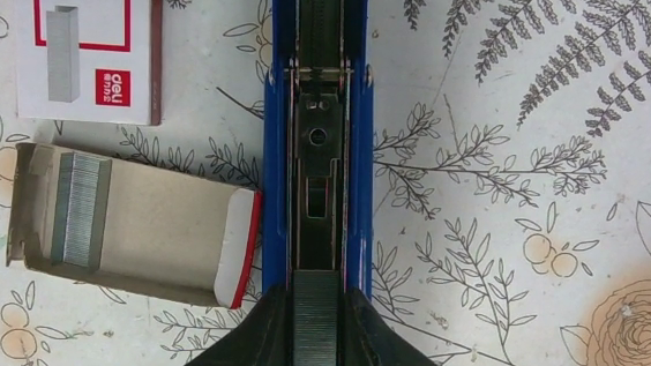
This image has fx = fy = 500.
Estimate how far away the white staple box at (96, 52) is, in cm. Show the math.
True size: about 4.1 cm
Endpoints: (15, 56), (158, 49)
Apparent size = sqrt((158 - 15)^2 + (56 - 49)^2) = 143 px
Depth = focal length * true size / apparent size = 500 * 4.1 / 143 = 14.3 cm
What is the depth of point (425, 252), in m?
0.16
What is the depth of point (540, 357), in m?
0.17
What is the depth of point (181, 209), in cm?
15.6
